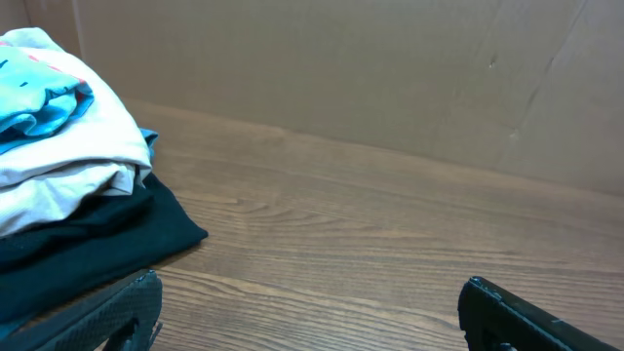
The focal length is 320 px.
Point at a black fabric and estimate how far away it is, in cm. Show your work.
Pixel: (74, 264)
Opposite edges: (76, 216), (105, 281)
Size in pixels = √((105 − 76)² + (281 − 216)²) = 71 px
Real size ≈ 5.7 cm
Distance = focal length × real size ÷ size in pixels = 320 × 5.7 ÷ 71 = 25.7 cm
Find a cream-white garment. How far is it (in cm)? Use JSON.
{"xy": [90, 161], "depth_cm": 24.9}
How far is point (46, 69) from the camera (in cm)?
26.3
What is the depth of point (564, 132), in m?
0.60
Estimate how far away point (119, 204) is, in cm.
26.4
